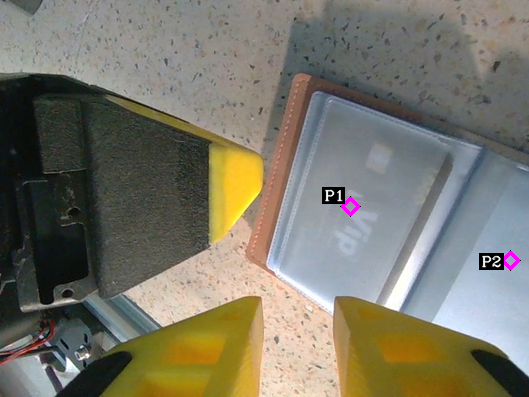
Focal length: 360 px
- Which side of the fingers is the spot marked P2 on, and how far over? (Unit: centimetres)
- Right by 7.5cm
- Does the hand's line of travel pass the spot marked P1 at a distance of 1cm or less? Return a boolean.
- False
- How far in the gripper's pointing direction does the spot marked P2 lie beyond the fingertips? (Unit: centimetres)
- 3.2cm
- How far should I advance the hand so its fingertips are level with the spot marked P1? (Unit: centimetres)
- 6.4cm
